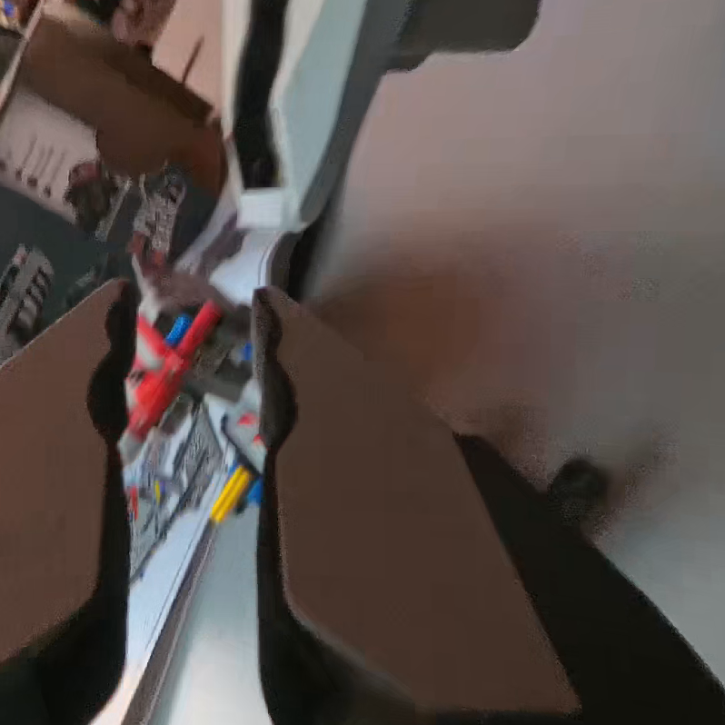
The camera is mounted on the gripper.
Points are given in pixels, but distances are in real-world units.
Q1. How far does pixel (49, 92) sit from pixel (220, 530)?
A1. 264 mm.

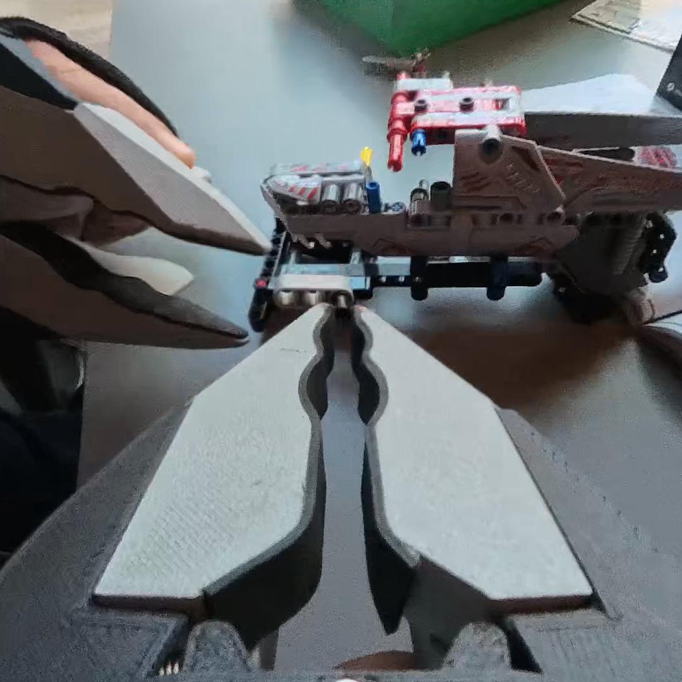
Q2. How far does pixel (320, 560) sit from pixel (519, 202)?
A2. 149 mm.

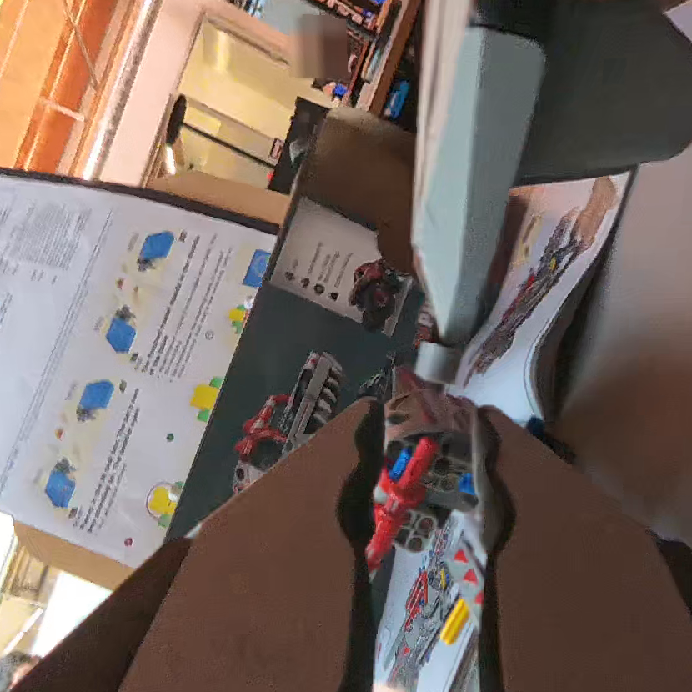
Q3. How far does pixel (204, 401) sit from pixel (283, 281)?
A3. 177 mm.

